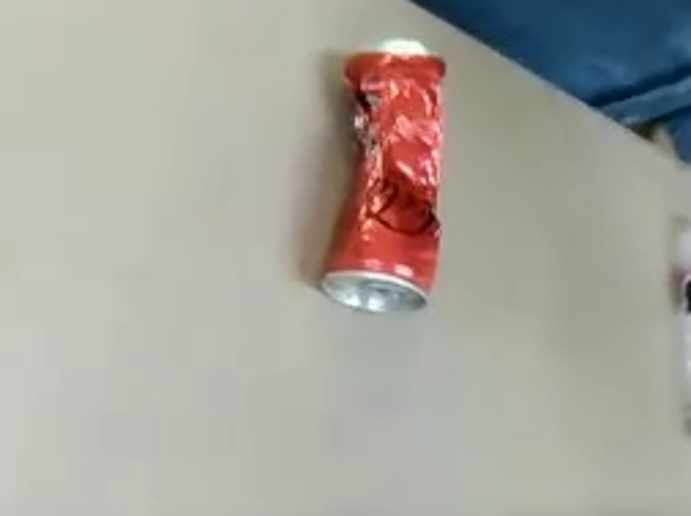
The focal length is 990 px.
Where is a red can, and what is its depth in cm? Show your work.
Pixel: (383, 258)
Edge pixels: (376, 308), (404, 42)
Size in the image = sqrt((404 - 376)**2 + (308 - 42)**2) = 267 px
True size ~ 13.4 cm
Depth = focal length * true size / size in the image = 990 * 13.4 / 267 = 49.7 cm
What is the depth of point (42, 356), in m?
0.381
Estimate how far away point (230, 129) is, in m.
0.453
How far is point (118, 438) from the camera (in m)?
0.404
